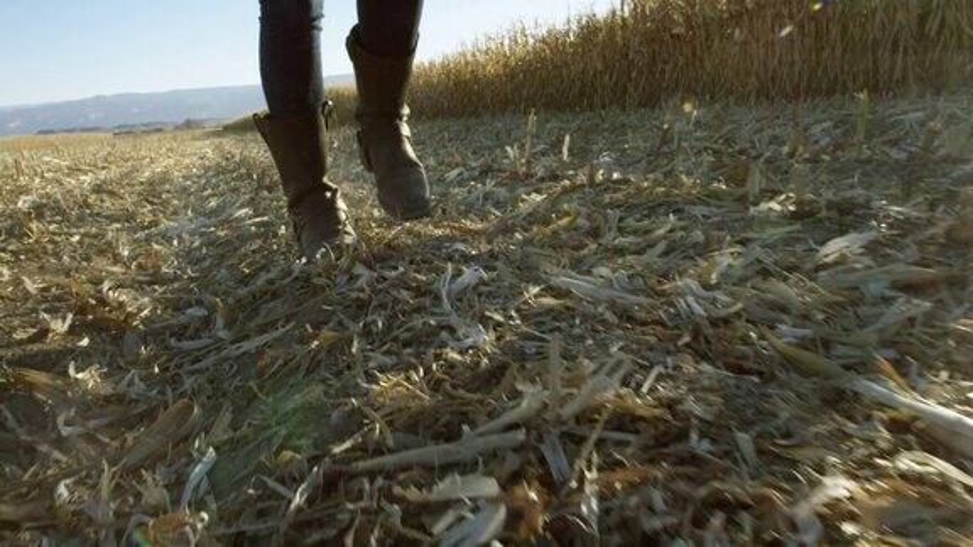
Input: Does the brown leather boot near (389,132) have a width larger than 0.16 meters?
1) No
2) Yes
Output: 1) No
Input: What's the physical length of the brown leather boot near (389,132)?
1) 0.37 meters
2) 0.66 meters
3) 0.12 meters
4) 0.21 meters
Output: 1) 0.37 meters
